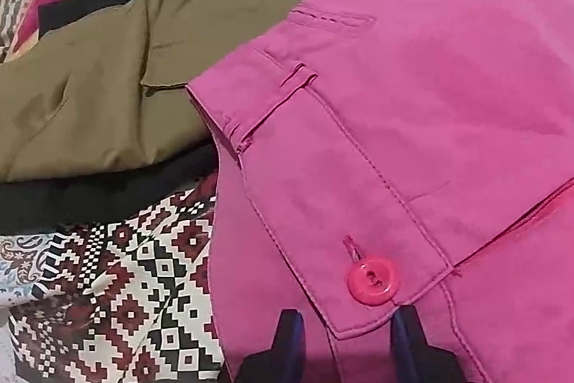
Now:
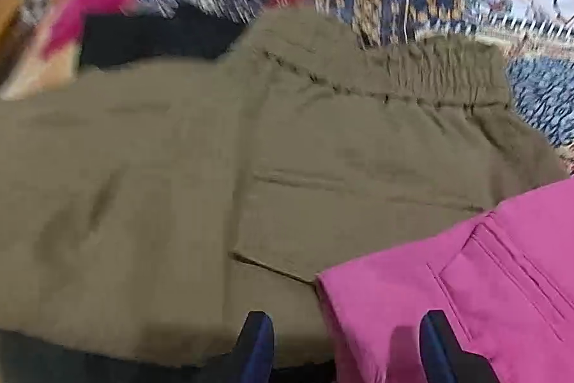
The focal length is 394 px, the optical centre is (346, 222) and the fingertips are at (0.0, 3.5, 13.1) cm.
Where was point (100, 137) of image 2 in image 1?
[56, 61]
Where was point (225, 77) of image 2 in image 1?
[133, 3]
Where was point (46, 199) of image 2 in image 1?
[23, 99]
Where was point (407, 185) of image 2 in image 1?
[255, 15]
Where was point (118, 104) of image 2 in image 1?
[66, 42]
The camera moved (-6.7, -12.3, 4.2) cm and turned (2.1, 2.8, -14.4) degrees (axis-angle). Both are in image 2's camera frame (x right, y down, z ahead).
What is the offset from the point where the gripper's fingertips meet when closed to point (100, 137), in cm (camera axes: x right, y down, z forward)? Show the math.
Match in image 1: (56, 61)
Lens distortion: too large to triangulate
Depth by eye ≈ 17.4 cm
Right of the camera ≈ -12.9 cm
Down from the camera ≈ -4.4 cm
From the fingertips = (right, down, depth) - fingertips = (-12.9, -4.4, 17.4) - (0.0, 3.5, 13.1) = (-12.9, -7.9, 4.3) cm
Between the fingers? no
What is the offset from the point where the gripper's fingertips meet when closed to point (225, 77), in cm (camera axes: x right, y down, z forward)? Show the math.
Match in image 1: (133, 3)
Lens distortion: too large to triangulate
Depth by eye ≈ 20.2 cm
Right of the camera ≈ -6.8 cm
Down from the camera ≈ -8.1 cm
From the fingertips = (right, down, depth) - fingertips = (-6.8, -8.1, 20.2) - (0.0, 3.5, 13.1) = (-6.8, -11.6, 7.1) cm
Between the fingers? no
